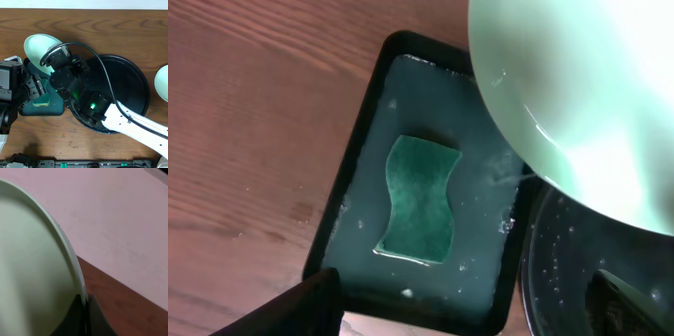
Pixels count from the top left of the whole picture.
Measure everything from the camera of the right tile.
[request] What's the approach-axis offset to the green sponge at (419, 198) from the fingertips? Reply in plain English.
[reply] Looking down the gripper's axis, the fingertips are behind the green sponge at (419, 198) by 192 millimeters.
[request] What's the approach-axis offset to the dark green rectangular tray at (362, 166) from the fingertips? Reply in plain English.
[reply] Looking down the gripper's axis, the fingertips are behind the dark green rectangular tray at (362, 166) by 219 millimeters.
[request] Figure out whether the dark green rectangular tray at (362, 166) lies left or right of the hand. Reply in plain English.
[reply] In this image, the dark green rectangular tray at (362, 166) sits on the gripper's left.
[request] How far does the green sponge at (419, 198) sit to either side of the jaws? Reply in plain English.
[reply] The left/right displacement of the green sponge at (419, 198) relative to the tool tip is 44 millimeters to the left.
